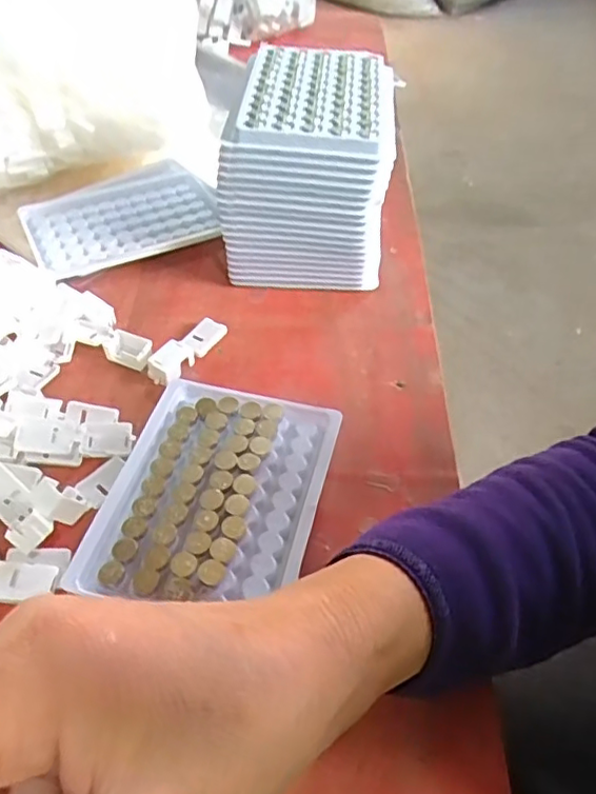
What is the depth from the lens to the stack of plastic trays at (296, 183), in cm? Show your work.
Edges: (307, 48), (307, 288)
Real size parallel to the image plane ≈ 15.9 cm
Size in the image = 288 − 48 = 240 px
Focal length ≈ 630 px
Depth = focal length × real size / size in the image = 630 × 15.9 / 240 = 41.7 cm
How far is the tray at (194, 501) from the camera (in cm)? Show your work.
Edges: (229, 388), (170, 600)
Real size parallel to the image plane ≈ 10.7 cm
Size in the image = √((229 − 170)² + (600 − 388)²) = 220 px
Depth = focal length × real size / size in the image = 630 × 10.7 / 220 = 30.6 cm
